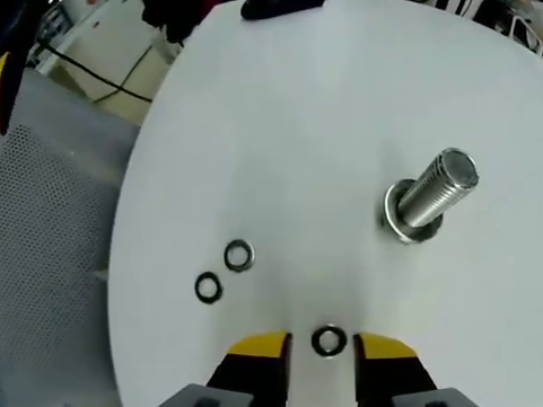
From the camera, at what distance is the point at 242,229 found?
5.53 inches

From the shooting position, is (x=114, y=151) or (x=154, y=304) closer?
(x=154, y=304)

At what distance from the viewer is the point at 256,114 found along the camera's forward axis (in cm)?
17.1

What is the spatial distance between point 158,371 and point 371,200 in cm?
17.9

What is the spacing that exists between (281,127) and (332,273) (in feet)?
0.34

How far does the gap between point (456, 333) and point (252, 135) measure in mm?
186

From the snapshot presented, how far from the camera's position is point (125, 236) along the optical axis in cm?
15.8

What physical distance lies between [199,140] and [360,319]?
163 mm

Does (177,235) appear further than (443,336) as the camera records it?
Yes

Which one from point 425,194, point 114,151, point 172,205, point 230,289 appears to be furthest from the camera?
point 114,151

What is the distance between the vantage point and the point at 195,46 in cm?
23.8

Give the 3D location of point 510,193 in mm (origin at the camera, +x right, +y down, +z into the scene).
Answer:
(178, -16, 114)

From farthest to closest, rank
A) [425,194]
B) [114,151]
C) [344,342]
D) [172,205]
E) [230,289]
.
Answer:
[114,151], [172,205], [230,289], [344,342], [425,194]

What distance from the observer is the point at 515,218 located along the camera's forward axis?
107mm

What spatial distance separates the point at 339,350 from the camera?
0.11m

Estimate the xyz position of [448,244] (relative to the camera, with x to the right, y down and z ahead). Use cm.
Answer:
(10.5, 2.2, 11.3)

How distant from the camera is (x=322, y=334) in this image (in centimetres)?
11.1

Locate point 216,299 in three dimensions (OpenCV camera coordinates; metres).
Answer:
(-0.033, 0.054, 0.128)

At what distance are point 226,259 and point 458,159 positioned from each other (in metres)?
0.13

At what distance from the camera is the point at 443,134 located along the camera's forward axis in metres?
0.14

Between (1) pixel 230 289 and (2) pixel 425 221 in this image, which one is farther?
(1) pixel 230 289

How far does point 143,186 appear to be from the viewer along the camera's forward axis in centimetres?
17.0

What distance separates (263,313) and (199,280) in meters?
0.04
